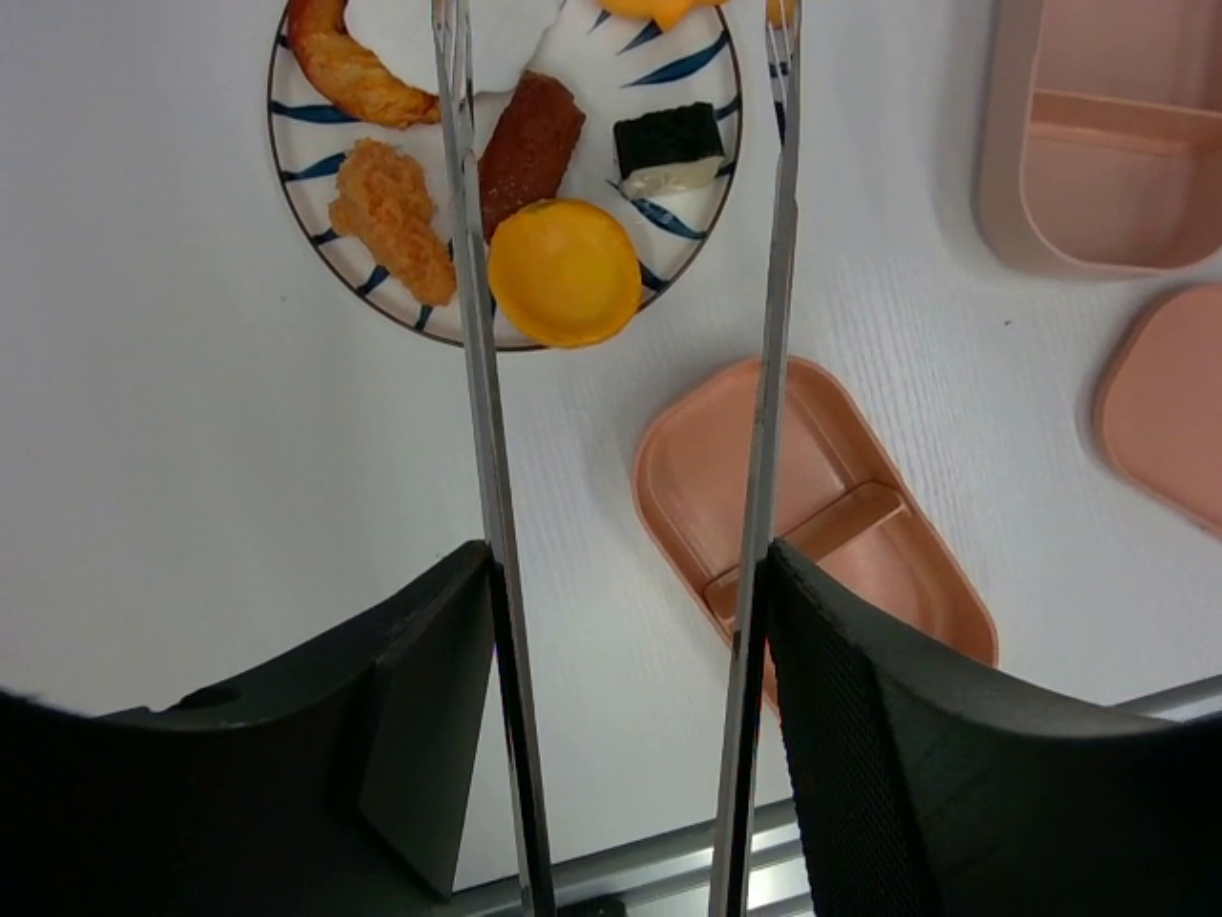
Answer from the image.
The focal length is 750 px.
Q: How much jaw opening does the food seen at (384, 209) require, in cm? Reply in plain English.
A: It measures about 3.4 cm.
Q: Say the depth of the plate seen at (625, 67). Use cm. Reply in plain English.
A: It's about 32.6 cm away.
Q: From the camera, how far is the food seen at (384, 209), in cm? Reply in plain English.
A: It's 29.4 cm away.
Q: Can you estimate how far the plate seen at (625, 67) is from the food seen at (384, 209), in cm? Reply in plain English.
A: Around 12.5 cm.
